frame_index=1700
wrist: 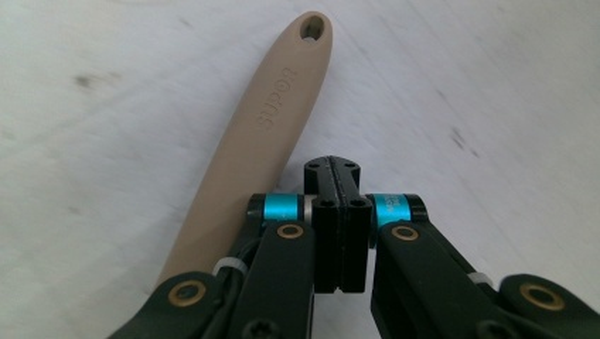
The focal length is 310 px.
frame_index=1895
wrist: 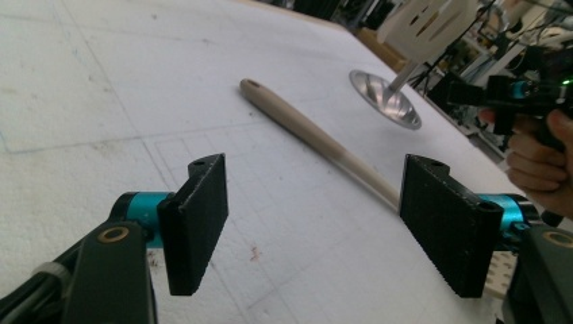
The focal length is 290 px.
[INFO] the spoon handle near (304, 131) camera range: 27.1 centimetres
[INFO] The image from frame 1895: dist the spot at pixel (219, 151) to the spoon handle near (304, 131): 8.9 centimetres
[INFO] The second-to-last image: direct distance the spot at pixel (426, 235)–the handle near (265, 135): 5.4 centimetres
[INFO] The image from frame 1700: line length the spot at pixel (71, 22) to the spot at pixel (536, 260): 20.0 centimetres
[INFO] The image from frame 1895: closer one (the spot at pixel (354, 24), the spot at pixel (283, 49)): The spot at pixel (283, 49)
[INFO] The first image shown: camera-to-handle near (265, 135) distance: 9.6 centimetres
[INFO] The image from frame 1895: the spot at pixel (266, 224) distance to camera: 19.1 centimetres
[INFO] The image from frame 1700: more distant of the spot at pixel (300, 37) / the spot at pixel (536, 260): The spot at pixel (536, 260)
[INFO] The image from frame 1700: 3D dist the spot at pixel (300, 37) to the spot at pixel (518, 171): 11.3 centimetres
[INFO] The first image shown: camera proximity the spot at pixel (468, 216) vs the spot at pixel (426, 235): The spot at pixel (426, 235)
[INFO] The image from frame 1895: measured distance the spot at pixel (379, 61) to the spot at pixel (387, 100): 26.1 centimetres
